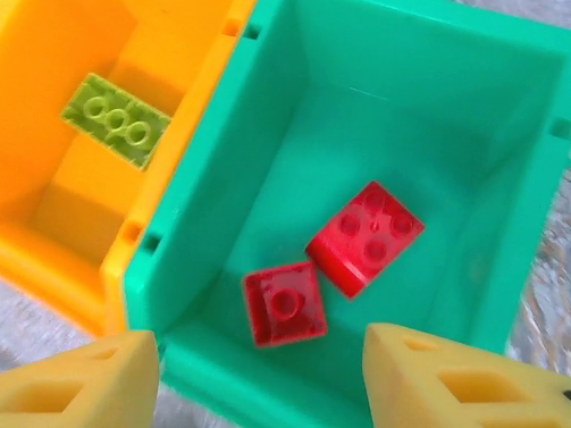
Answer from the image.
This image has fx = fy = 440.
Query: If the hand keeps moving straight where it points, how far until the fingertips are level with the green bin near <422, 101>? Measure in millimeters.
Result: 131 mm.
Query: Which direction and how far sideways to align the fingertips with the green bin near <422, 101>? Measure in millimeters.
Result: Right: 77 mm.
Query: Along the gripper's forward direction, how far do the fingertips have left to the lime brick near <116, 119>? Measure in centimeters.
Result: 16.9 cm.
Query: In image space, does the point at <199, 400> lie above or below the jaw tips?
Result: Below.
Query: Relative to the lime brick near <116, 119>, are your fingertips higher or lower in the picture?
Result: Lower.
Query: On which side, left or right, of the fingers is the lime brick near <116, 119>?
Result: Left.
